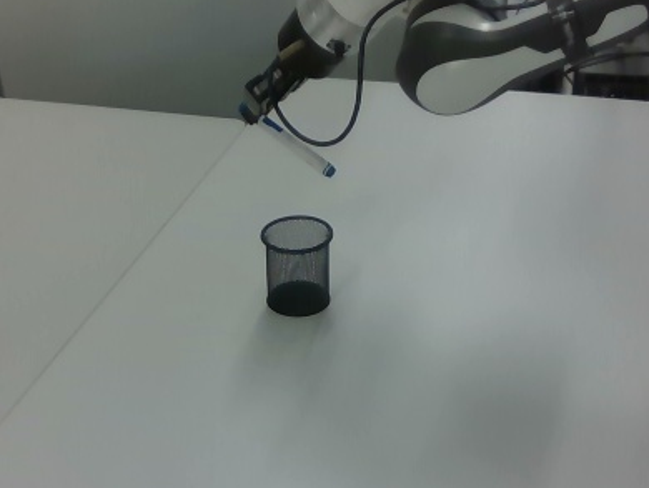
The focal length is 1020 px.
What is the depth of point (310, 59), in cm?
107.3
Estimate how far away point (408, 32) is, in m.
0.975
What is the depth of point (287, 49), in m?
1.083
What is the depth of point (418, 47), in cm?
94.0
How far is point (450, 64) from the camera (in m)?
0.931
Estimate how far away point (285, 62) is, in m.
1.093
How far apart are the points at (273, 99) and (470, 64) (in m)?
0.287
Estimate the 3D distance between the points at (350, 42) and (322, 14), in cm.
4.2
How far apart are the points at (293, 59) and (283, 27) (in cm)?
3.7
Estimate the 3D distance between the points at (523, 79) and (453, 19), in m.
0.086
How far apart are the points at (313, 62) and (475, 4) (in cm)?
19.1
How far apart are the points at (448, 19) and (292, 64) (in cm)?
20.2
